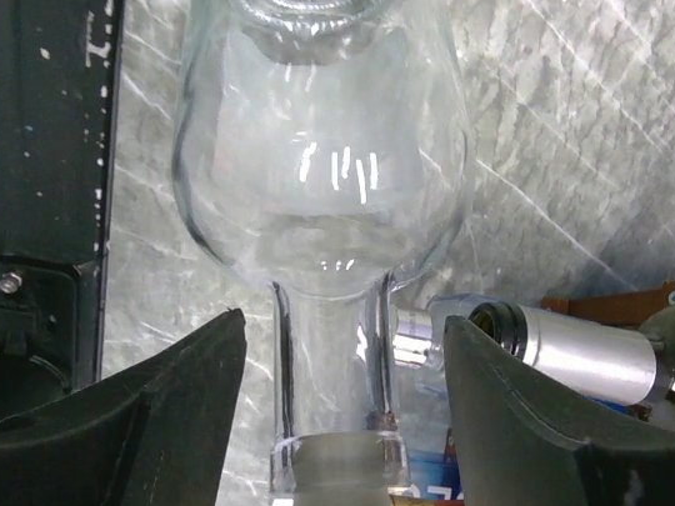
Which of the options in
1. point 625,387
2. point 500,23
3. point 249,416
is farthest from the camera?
point 249,416

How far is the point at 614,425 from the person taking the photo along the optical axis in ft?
0.233

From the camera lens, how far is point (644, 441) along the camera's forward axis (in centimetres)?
6.0

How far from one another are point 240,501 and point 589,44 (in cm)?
47.9

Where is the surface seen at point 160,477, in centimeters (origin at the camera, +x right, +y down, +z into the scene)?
(-2.9, 3.7, 9.0)

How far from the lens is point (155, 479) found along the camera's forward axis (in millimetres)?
88

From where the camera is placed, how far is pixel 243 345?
0.478 ft

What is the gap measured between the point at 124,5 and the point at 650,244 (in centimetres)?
35.1

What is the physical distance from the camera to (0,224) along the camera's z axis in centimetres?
32.0

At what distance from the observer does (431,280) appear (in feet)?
1.208

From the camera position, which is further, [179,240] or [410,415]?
[410,415]

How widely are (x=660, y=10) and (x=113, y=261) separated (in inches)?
13.43

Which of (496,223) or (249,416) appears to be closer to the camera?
(496,223)

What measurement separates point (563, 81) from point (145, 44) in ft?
0.717

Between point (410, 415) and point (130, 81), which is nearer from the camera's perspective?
point (130, 81)

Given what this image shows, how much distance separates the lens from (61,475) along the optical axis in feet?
0.202

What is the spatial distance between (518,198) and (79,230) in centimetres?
26.7

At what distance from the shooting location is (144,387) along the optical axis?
0.298 ft

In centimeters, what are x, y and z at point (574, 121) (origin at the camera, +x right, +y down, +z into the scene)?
(13.7, -7.6, 30.7)

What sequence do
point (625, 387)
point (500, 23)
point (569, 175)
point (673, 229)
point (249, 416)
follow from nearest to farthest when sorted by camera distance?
point (625, 387), point (500, 23), point (569, 175), point (673, 229), point (249, 416)

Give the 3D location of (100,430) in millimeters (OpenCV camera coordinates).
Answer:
(-31, 23, 71)

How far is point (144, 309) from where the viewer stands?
36.8 cm

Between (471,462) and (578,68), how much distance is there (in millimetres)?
253
